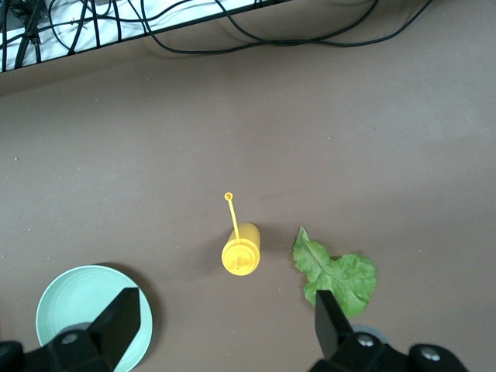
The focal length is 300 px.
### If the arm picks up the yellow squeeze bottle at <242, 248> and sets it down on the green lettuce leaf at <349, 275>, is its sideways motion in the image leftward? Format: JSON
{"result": "no"}

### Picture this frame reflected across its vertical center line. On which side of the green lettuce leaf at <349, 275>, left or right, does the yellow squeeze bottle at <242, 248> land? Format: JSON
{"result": "right"}

